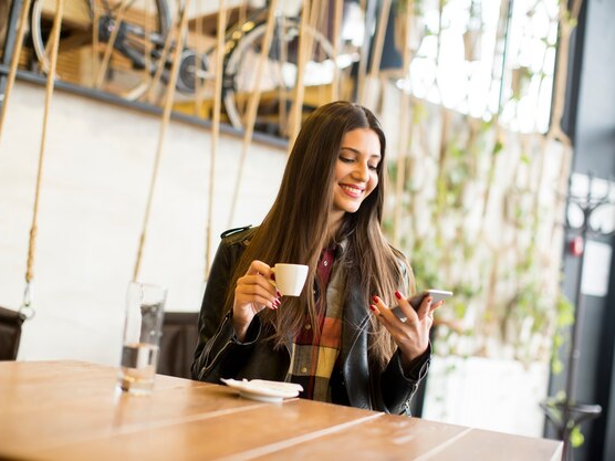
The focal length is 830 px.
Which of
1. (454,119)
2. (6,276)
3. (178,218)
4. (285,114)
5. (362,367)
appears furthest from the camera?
(454,119)

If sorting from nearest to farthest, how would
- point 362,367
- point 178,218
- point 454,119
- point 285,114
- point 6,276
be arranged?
point 362,367, point 6,276, point 178,218, point 285,114, point 454,119

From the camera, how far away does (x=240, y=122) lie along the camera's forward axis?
3635mm

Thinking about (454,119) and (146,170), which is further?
(454,119)

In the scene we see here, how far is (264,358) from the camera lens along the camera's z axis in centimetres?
188

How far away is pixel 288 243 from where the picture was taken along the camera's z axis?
6.51 feet

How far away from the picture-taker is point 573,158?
524 cm

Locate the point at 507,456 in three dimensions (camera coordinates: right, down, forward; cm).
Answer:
(30, 34, 126)

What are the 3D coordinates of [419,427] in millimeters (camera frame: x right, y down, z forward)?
(194, 341, 1432)

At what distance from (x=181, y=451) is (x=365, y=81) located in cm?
314

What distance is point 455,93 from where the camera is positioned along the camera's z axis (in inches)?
187

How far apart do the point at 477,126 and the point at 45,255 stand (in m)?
2.70

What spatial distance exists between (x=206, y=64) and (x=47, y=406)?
2564mm

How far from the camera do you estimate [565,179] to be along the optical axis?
16.5 feet

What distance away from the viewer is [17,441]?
856 mm

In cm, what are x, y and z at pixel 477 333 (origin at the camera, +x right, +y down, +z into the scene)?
(95, 58, 465)

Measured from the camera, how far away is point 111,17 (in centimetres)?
314

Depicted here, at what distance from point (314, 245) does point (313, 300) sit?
0.13m

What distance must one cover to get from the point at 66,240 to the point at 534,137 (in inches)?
122

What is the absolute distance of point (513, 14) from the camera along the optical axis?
16.8 ft

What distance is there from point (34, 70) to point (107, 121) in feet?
0.95

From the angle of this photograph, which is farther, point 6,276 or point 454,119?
point 454,119

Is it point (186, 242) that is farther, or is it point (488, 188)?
point (488, 188)
